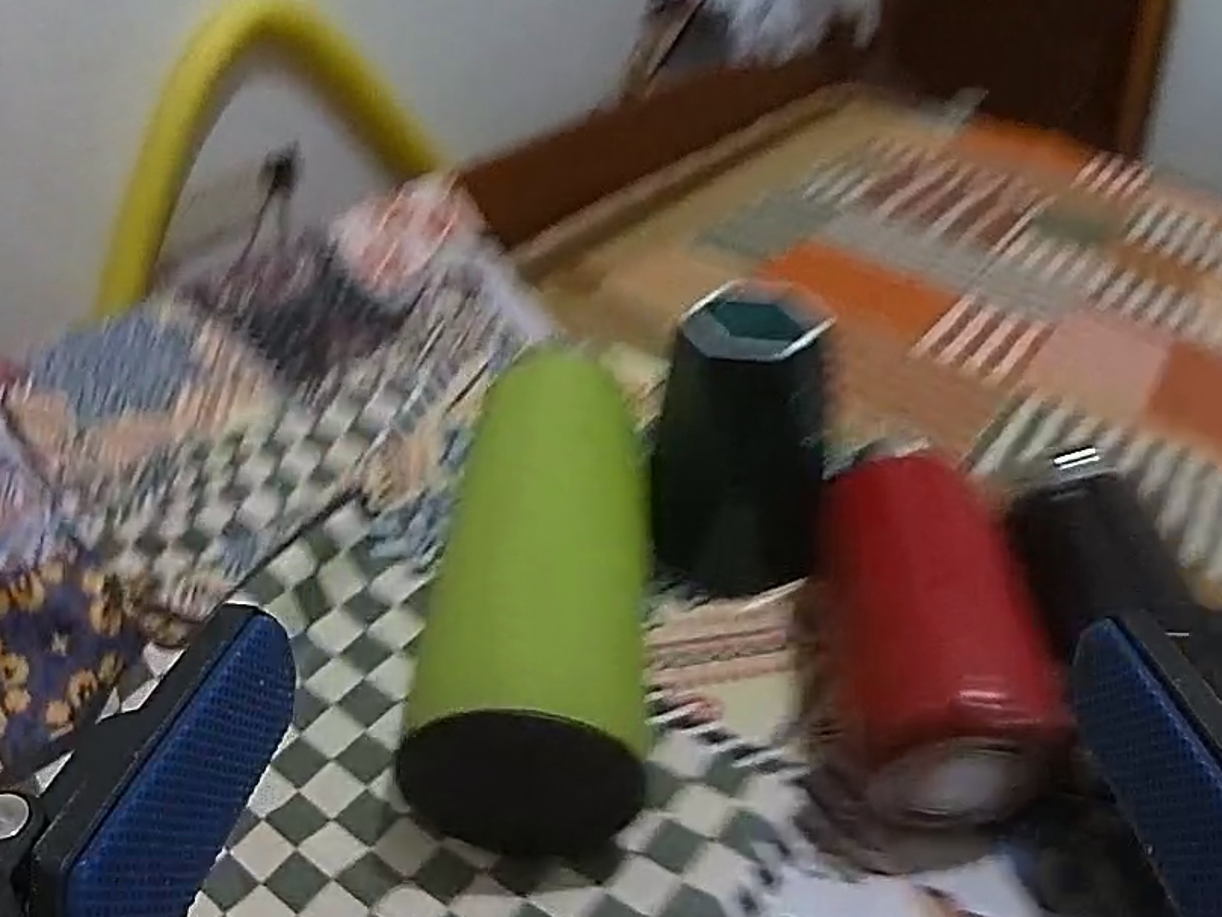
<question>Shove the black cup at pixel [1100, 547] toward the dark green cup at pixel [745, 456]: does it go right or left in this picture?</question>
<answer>Left</answer>
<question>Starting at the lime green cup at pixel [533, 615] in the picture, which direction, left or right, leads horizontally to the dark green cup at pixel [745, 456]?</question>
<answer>Right</answer>
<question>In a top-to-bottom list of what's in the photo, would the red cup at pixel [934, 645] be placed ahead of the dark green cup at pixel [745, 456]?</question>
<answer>No</answer>
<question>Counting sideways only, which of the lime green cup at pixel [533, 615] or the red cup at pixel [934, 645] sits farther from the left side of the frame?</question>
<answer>The red cup</answer>
